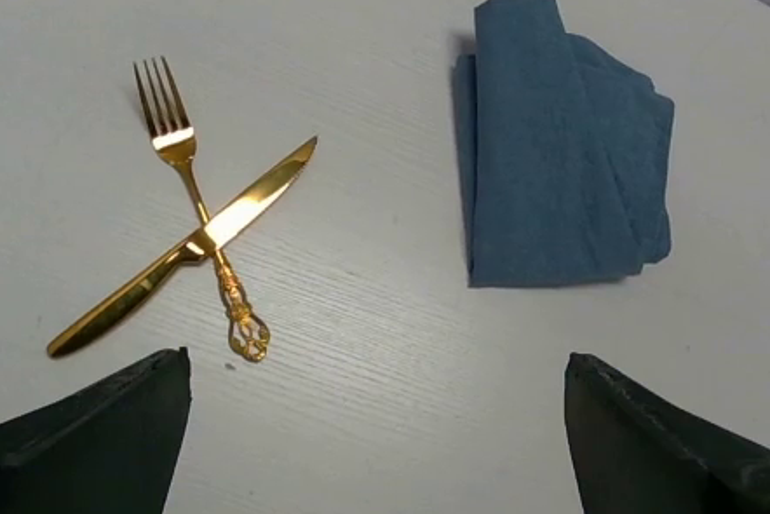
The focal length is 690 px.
What's the spacing between the jaw tips and the blue cloth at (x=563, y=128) in cm? Digits only.
40.2

Operator question: is the gold knife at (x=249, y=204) to the gripper's left in this view? Write 1 for yes and 0 for no.
1

How much does the wrist need to advance for the fingertips to be even with the gold knife in cm? Digits only.
24.8

